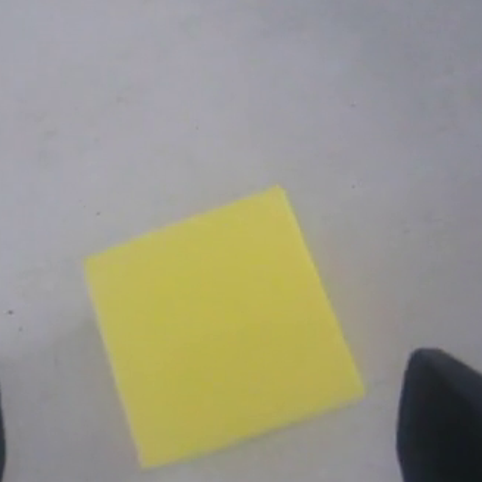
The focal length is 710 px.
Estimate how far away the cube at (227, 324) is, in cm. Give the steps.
Real span ~ 6.1 cm
Edge pixels: (112, 367), (326, 289)
Apparent span = sqrt((326 - 112)**2 + (367 - 289)**2) = 228 px
Depth = focal length * real span / apparent span = 710 * 6.1 / 228 = 19.0 cm
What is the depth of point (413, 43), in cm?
27.0
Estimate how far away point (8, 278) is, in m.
0.27
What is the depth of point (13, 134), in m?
0.29
